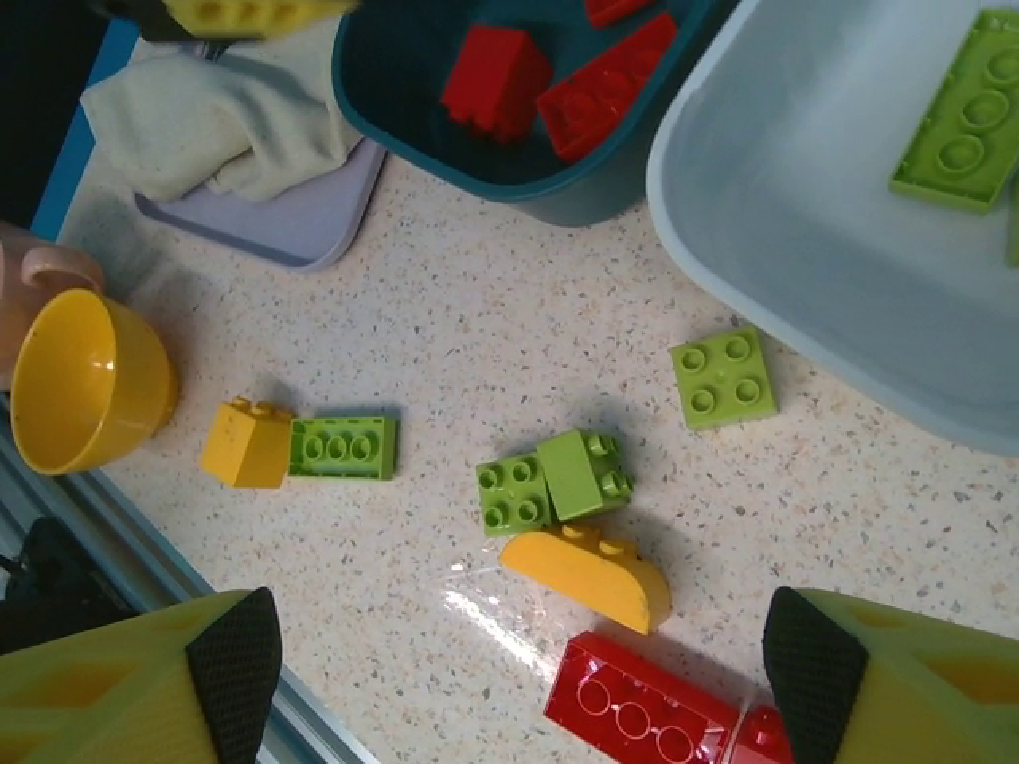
Does the yellow cube brick seen at (247, 444) fit in 10 centimetres of space side to side? Write 1 for yes and 0 for no.
1

The flat lime green brick seen at (964, 134) — depth? A rough figure will do.
It's roughly 21 centimetres from the lens.

Which is further off, the yellow cube brick seen at (247, 444) or the long red brick seen at (637, 701)?
The farther one is the yellow cube brick.

Measure the straight-line distance from the yellow cube brick seen at (247, 444) to the long red brick seen at (637, 701). A rough figure will do.
Just about 22 centimetres.

Quick check: how far is the orange-yellow curved brick seen at (588, 578) from the flat lime green brick seen at (964, 134)? A rough figure will do.
Close to 20 centimetres.

